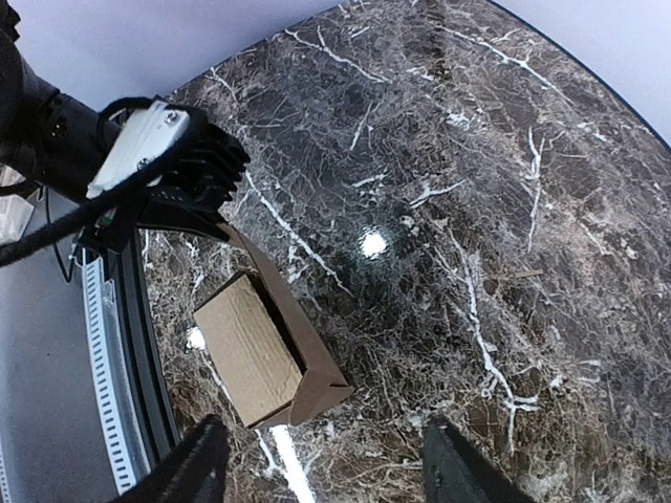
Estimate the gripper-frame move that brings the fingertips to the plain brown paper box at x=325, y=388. 0.001 m to the left, 0.128 m down, 0.138 m forward
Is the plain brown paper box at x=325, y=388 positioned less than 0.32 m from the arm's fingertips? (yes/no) Yes
